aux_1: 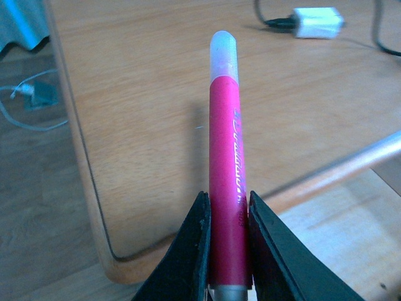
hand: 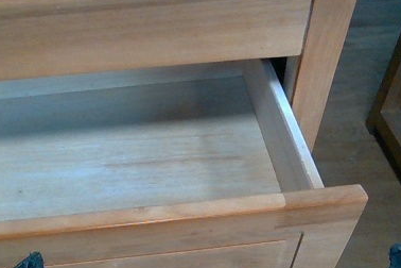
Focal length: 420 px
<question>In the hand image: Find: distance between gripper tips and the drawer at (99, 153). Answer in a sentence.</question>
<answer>From the fingertips, the distance to the drawer at (99, 153) comes to 38.6 centimetres.</answer>
